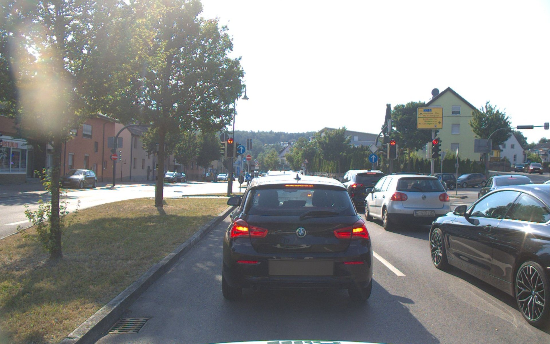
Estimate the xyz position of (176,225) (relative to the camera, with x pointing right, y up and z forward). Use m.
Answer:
(-2.62, -1.36, 11.78)

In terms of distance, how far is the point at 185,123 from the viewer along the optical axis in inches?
615

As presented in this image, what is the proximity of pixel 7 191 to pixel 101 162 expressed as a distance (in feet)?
74.9

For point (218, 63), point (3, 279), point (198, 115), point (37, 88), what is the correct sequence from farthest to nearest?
point (218, 63) → point (198, 115) → point (37, 88) → point (3, 279)

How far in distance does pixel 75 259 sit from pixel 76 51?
2.95 m

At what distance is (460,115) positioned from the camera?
68813 millimetres

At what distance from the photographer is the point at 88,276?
19.7 feet

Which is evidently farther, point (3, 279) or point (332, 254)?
point (3, 279)

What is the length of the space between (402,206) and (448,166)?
154 ft

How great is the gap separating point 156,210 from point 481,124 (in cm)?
5190

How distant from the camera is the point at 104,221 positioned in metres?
12.6

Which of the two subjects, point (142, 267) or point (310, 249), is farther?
point (142, 267)

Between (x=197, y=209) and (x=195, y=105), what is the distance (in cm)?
360

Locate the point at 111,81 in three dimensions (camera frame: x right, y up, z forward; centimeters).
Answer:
(-233, 116, 643)

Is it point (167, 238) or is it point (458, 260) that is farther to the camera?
point (167, 238)

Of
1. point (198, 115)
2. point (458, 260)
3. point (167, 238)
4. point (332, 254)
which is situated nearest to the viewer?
point (332, 254)

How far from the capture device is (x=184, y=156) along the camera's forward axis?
7604 centimetres

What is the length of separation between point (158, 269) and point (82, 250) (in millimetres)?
2174

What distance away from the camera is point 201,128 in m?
17.7

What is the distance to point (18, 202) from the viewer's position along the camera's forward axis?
21.3m

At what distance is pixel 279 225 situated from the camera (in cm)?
486

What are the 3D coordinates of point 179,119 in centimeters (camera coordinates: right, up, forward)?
(-338, 161, 1562)

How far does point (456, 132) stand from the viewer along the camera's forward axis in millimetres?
68886
